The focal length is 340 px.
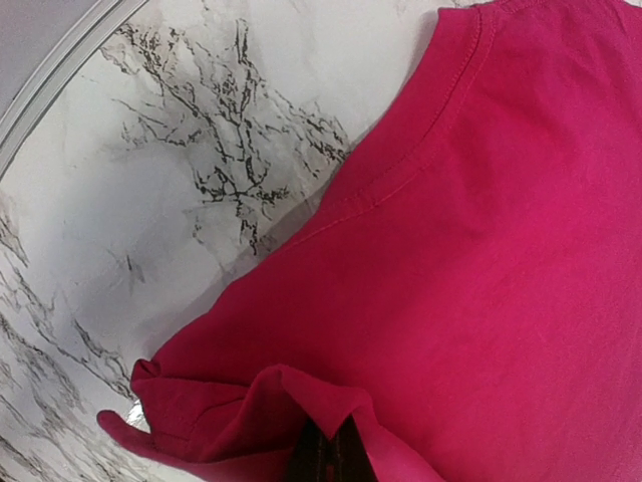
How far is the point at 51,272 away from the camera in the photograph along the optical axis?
12.8cm

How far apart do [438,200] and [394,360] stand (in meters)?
0.08

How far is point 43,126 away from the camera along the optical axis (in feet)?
0.37

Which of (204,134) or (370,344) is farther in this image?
(370,344)

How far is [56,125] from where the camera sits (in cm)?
11.4

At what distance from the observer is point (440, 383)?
16.0 cm

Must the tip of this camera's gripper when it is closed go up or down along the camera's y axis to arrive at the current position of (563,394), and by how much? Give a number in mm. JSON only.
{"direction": "down", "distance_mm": 47}

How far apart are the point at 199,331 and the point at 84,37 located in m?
0.15

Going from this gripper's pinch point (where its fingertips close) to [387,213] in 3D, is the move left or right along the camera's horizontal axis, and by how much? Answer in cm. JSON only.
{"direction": "right", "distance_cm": 2.3}

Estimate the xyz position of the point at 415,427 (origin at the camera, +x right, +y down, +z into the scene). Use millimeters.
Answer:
(49, 99, 164)

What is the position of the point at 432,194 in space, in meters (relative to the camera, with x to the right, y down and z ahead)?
(0.043, -0.022, 0.133)

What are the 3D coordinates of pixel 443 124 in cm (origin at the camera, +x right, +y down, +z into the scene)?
(4.8, -5.1, 12.9)

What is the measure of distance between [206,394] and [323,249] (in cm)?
7.6

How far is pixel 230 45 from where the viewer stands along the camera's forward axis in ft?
0.39

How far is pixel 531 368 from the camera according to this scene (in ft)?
0.55

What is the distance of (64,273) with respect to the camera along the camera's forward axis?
0.424 feet

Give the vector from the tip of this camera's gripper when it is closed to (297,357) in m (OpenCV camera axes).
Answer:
(-0.014, -0.006, 0.048)

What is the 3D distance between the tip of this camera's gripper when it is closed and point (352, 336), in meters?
0.05

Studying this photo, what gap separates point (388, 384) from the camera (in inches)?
6.03

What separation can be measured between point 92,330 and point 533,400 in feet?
0.84

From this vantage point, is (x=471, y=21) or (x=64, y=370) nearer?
(x=471, y=21)

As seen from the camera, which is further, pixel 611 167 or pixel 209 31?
pixel 611 167

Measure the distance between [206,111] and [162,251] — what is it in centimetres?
6.1

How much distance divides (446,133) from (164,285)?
0.14 meters

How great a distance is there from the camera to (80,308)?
0.13m
